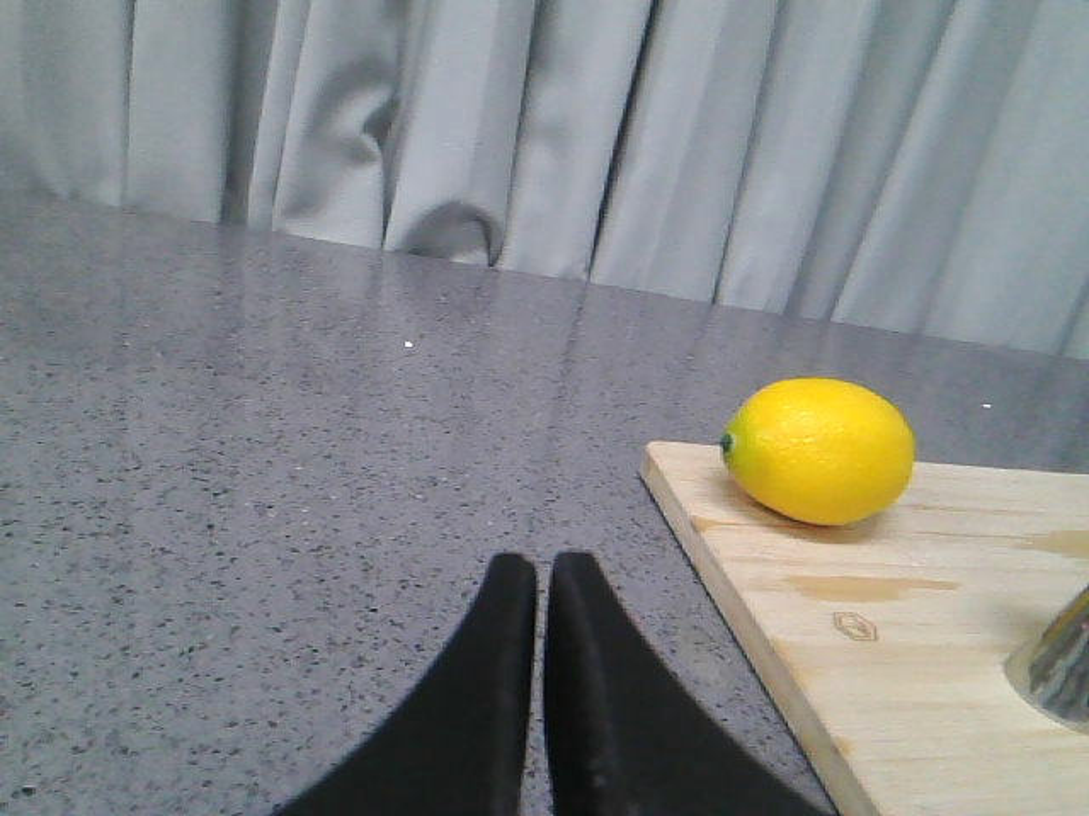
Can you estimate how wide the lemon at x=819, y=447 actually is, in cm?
8.2 centimeters
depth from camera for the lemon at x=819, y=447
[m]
0.352 meters
